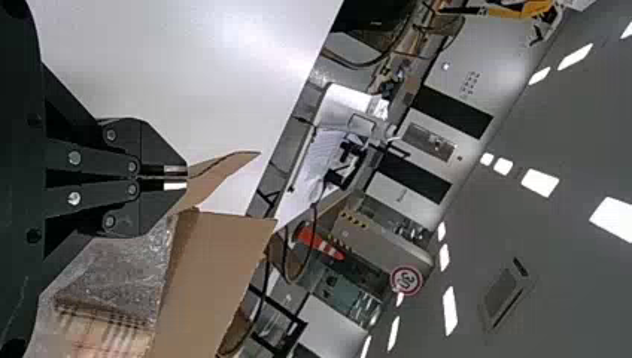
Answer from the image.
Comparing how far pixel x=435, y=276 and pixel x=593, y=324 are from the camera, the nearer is pixel x=593, y=324.
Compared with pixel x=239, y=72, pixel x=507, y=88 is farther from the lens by 27.4 feet.
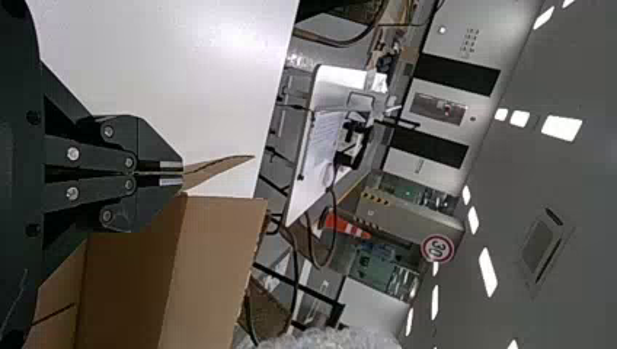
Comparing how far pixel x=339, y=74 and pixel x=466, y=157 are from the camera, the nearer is pixel x=339, y=74.
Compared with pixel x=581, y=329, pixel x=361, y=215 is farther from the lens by 19.6 feet.
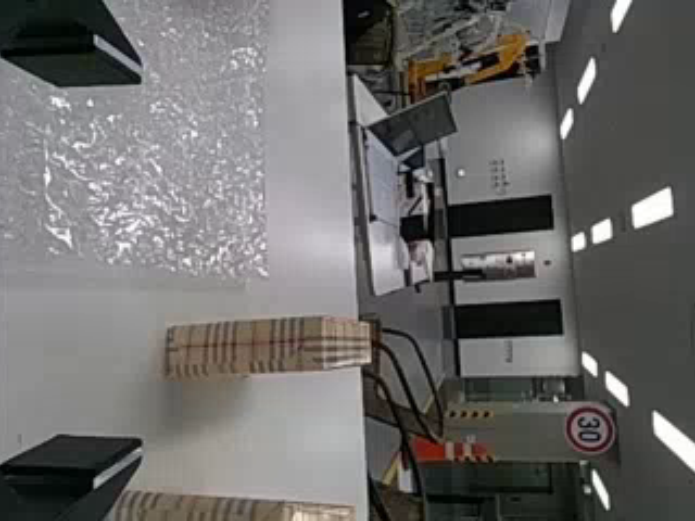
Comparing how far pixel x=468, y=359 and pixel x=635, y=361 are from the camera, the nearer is pixel x=635, y=361.
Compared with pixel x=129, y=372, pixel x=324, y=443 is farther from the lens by 0.9 feet.
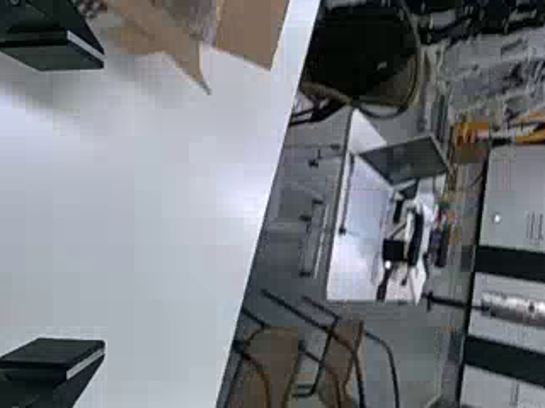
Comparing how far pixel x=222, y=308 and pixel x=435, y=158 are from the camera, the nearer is pixel x=222, y=308.
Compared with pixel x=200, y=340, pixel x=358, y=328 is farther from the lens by 4.9 feet.
